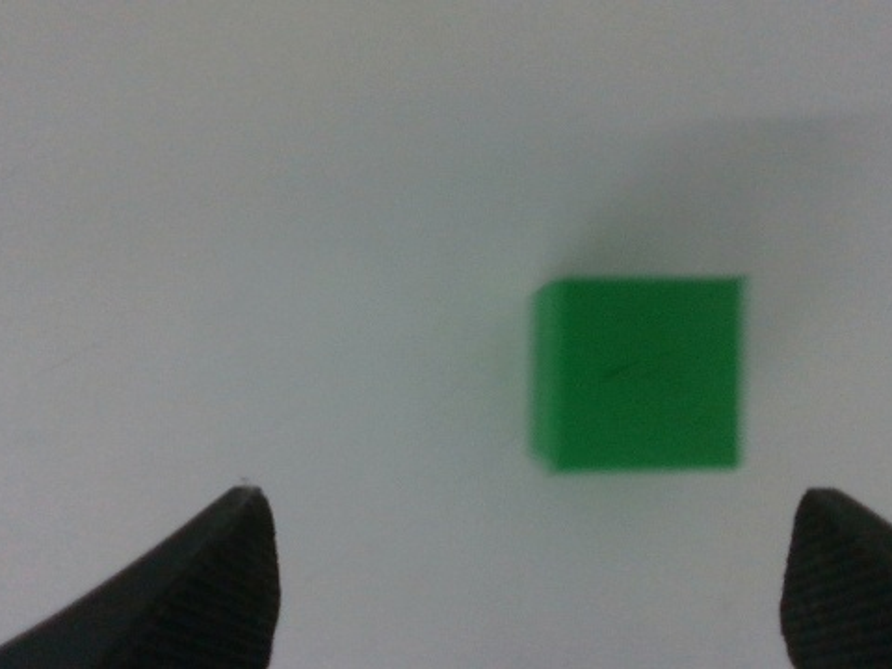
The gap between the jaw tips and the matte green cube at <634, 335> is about 106 mm.
